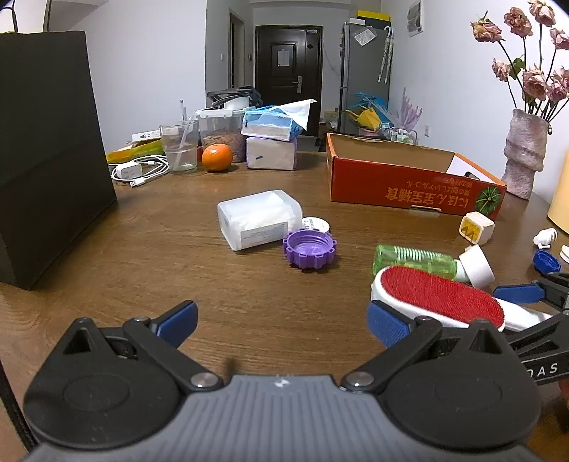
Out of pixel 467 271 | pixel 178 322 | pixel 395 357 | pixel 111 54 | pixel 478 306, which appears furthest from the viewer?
pixel 111 54

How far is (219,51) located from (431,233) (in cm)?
323.8

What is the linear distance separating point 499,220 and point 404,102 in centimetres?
229.3

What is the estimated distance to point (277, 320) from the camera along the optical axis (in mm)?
211

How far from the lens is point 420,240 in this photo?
31.7 cm

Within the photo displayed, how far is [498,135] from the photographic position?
0.86 metres

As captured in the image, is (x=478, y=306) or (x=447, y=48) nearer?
(x=478, y=306)

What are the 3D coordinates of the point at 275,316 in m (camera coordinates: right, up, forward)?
(-0.006, -0.066, 0.214)

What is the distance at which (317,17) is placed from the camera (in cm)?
339.9

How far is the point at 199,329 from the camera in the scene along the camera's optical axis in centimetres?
19.9

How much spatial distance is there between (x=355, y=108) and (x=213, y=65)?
5.375ft

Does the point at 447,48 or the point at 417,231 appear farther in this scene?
the point at 447,48

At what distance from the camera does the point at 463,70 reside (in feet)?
3.48

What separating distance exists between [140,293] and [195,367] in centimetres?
20.1

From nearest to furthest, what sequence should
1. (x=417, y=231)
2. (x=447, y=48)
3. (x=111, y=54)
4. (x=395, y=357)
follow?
(x=395, y=357)
(x=417, y=231)
(x=447, y=48)
(x=111, y=54)

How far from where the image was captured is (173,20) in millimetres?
1918

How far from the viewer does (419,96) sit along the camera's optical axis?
177.1 cm

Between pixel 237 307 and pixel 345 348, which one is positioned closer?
pixel 345 348

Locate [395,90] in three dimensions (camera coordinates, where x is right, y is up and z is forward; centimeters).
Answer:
(119.7, 156.9, 235.6)

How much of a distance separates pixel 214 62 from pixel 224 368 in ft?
10.35

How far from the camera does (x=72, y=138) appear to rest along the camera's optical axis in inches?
11.07

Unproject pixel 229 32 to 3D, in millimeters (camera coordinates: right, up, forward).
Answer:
(-707, 2680, 2676)

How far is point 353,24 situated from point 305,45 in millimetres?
1850
